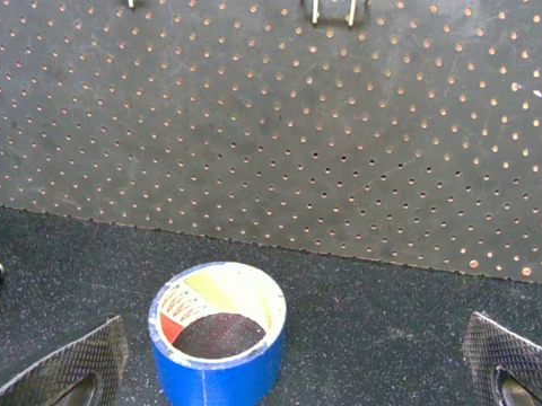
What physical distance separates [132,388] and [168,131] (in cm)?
22.5

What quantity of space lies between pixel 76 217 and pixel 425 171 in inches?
14.65

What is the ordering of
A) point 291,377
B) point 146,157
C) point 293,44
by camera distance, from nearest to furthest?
point 291,377 < point 293,44 < point 146,157

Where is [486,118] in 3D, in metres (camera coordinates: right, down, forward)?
(0.186, -0.073, 0.307)

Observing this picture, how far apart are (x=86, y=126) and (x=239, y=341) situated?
26.1 centimetres

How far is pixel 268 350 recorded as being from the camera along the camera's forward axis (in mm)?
221

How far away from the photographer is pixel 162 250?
1.242 ft

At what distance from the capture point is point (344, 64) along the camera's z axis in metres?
0.31

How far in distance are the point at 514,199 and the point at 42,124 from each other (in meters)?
0.47

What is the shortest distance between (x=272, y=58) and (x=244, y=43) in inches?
1.06

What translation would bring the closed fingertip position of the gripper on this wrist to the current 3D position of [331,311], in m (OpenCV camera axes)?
(0.045, 0.063, 0.217)

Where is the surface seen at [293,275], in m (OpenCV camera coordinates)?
(0.022, 0.070, 0.354)

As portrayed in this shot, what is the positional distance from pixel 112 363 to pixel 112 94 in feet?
1.07

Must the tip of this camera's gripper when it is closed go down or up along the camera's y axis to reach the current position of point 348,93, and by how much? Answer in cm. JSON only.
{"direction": "up", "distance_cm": 12.8}

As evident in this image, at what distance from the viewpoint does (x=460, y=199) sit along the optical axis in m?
0.34

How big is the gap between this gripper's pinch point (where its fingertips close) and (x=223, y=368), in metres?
0.13

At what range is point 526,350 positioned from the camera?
2.87 inches

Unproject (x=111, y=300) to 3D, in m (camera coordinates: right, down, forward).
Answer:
(-0.133, 0.082, 0.318)

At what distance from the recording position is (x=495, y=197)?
0.33 metres

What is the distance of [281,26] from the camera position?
1.013 ft

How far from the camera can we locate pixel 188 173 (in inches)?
14.97

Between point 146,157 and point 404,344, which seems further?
point 146,157

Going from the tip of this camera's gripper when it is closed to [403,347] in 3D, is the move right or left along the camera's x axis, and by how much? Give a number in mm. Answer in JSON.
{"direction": "right", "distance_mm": 97}

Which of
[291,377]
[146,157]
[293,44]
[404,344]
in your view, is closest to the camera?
[291,377]

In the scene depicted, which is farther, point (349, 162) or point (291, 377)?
point (349, 162)

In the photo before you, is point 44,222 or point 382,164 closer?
point 382,164

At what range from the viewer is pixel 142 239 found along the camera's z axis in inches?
15.51
